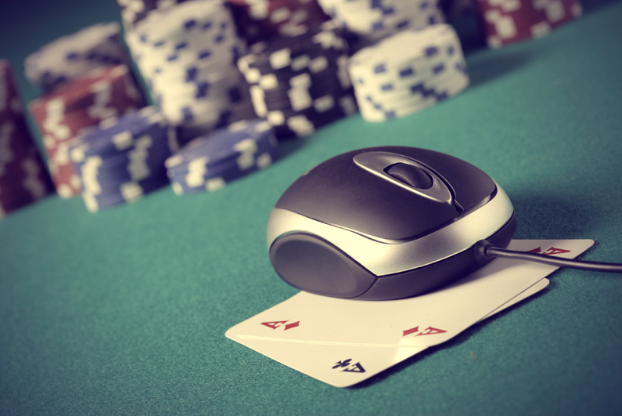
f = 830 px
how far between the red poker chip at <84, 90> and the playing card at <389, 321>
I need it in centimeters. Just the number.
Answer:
20.9
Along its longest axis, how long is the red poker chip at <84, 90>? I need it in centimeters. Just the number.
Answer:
4.5
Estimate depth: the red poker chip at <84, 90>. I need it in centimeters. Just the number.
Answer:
34.8
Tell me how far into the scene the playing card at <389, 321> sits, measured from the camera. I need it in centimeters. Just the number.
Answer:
18.9
